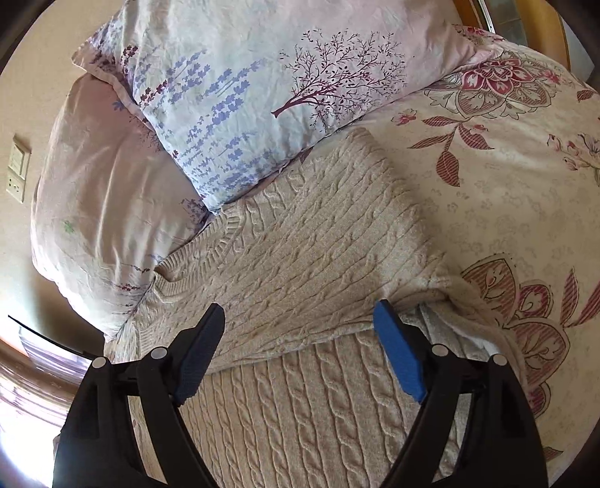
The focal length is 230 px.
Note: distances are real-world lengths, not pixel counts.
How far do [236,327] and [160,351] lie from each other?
11.8 centimetres

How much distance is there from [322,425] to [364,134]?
20.9cm

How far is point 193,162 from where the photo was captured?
0.759 ft

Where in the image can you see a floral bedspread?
[506,180]

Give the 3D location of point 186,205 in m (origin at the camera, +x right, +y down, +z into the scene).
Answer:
(-0.155, -0.053, 0.287)

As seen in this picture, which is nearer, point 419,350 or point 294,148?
point 419,350

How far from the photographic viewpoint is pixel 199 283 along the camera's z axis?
253mm

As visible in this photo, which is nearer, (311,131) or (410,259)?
(410,259)

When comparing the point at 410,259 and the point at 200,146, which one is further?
the point at 200,146

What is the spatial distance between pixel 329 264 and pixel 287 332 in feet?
0.18

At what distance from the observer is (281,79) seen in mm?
169

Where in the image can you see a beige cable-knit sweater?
(308,255)

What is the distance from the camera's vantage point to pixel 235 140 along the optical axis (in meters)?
0.21

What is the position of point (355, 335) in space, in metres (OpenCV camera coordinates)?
(0.032, 0.053, 0.123)

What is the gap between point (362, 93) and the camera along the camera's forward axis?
0.18 meters

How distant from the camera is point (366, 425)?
9.1 cm

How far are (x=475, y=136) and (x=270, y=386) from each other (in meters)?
0.24

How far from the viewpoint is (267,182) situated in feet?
0.87

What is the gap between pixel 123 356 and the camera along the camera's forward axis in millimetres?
352
